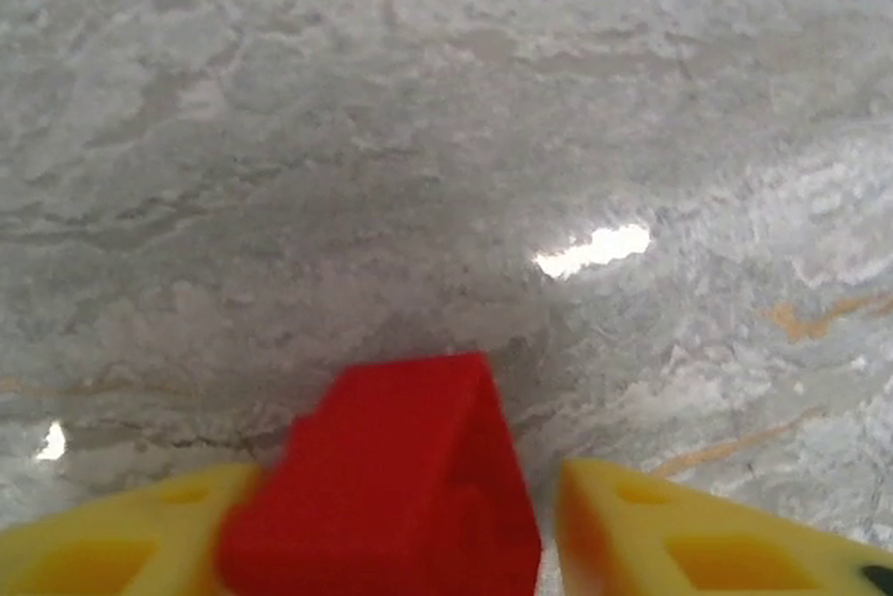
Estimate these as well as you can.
The red brick at pixel [383, 527] is how far from the camera? [millimetres] Tell me briefly.

About 61mm from the camera.

